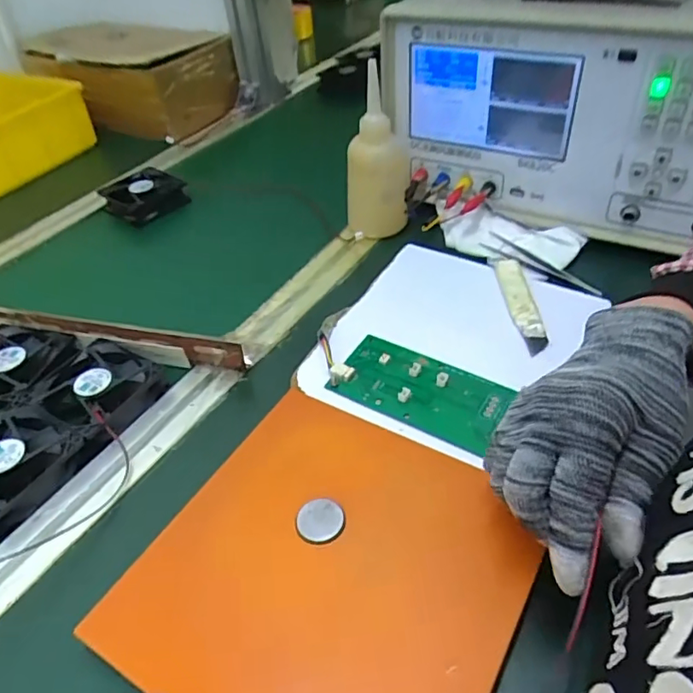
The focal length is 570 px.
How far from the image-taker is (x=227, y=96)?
871 mm

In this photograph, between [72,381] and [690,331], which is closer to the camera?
[690,331]

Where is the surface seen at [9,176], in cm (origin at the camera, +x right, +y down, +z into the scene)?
(-45.3, -22.9, 76.6)

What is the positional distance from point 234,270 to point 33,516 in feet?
1.90

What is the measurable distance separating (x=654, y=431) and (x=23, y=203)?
2.724ft

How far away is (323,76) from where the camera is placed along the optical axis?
0.95 meters

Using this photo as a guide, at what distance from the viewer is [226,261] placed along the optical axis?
891 mm

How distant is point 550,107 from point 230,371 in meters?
0.36

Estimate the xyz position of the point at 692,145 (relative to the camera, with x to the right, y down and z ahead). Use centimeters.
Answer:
(27.7, -16.1, 45.5)

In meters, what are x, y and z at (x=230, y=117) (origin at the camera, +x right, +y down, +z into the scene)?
(-0.176, -0.347, 0.861)

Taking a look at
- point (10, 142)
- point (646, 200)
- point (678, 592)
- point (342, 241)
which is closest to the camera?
point (678, 592)

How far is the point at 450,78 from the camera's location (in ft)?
1.73

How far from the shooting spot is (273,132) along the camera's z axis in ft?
2.90

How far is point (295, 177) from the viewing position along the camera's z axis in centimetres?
87.9

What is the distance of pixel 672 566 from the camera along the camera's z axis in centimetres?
23.6

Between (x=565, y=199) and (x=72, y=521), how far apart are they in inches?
19.28

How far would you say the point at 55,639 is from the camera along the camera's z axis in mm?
345

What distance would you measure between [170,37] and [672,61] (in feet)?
2.39

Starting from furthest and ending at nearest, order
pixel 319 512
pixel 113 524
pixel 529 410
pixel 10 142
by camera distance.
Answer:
pixel 10 142 → pixel 113 524 → pixel 319 512 → pixel 529 410

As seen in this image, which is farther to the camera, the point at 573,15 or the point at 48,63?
the point at 48,63

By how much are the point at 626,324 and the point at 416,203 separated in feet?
1.03

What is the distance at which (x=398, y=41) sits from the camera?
50.9cm

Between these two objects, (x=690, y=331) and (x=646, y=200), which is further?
(x=646, y=200)
